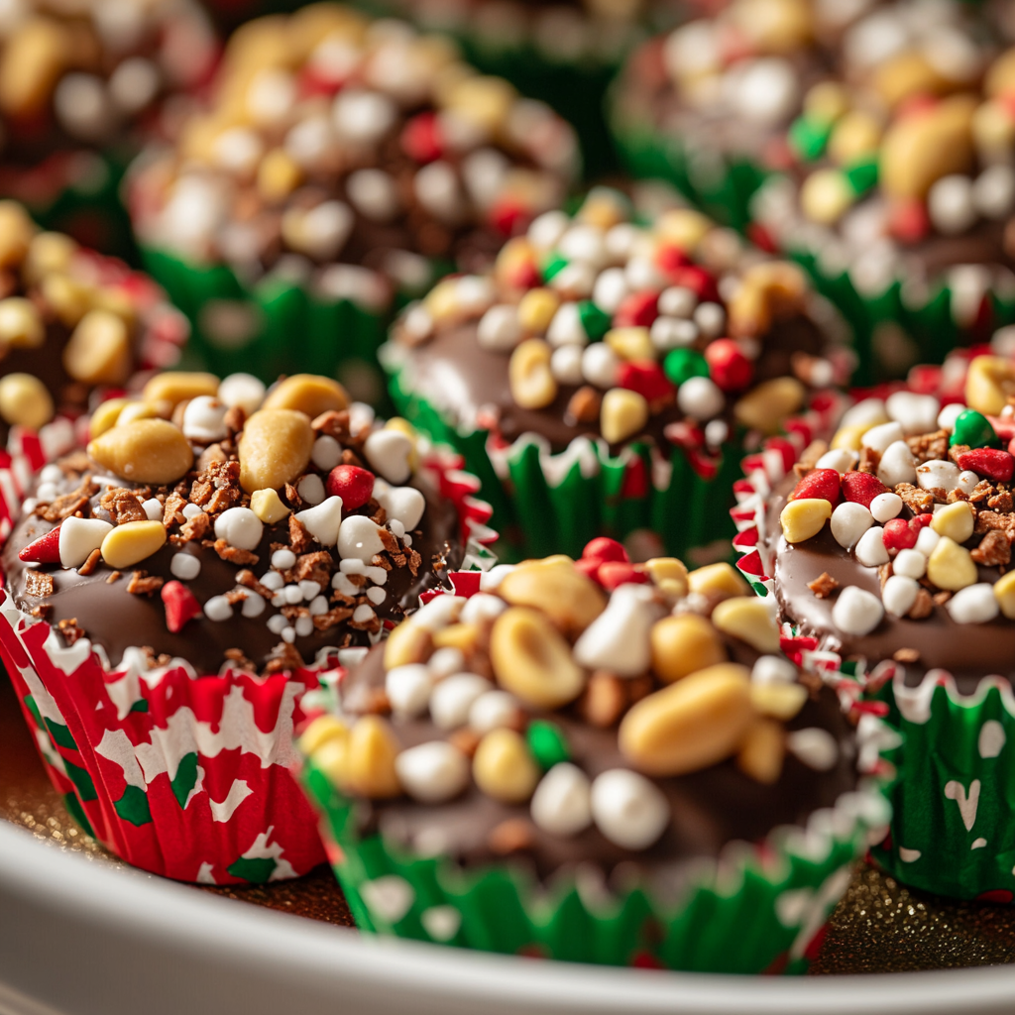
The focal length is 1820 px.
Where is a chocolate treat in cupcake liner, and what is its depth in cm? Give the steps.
Position in the image: (596, 774)
Opposite edges: (299, 746), (884, 803)
Apparent size = sqrt((884 - 299)^2 + (803 - 746)^2) = 588 px
Physical size: about 5.1 cm
Depth = focal length * physical size / apparent size = 1820 * 5.1 / 588 = 15.8 cm
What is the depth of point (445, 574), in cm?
19.5
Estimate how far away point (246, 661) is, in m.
0.18
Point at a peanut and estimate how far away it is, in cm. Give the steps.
Position in the image: (689, 722)
Opposite edges: (626, 757), (749, 687)
Apparent size = sqrt((749 - 626)^2 + (757 - 687)^2) = 142 px
Physical size: about 1.2 cm
Depth = focal length * physical size / apparent size = 1820 * 1.2 / 142 = 15.4 cm
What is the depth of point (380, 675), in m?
0.17
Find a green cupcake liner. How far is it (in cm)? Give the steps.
Position in the image: (630, 924)
Opposite edges: (342, 887), (838, 899)
Apparent size = sqrt((838 - 342)^2 + (899 - 887)^2) = 496 px
Physical size: about 4.3 cm
Depth = focal length * physical size / apparent size = 1820 * 4.3 / 496 = 15.8 cm
